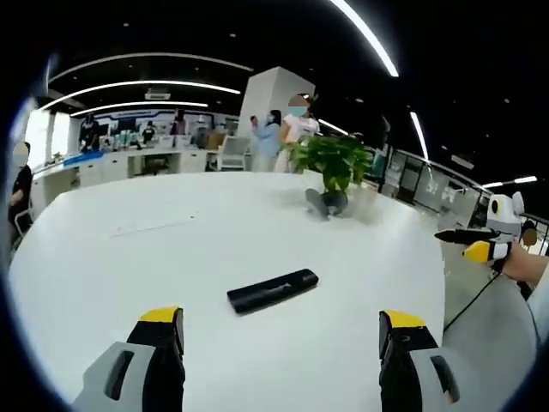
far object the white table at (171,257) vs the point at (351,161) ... the point at (351,161)
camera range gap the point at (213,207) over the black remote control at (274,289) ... 26.9 cm
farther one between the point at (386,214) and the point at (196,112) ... the point at (196,112)
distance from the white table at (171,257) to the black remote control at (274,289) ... 19.3 cm
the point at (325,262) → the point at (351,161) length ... 38.9 cm
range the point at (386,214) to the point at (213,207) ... 82.8 cm
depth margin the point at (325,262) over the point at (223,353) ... 21.0 cm
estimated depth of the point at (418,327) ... 6.7 cm
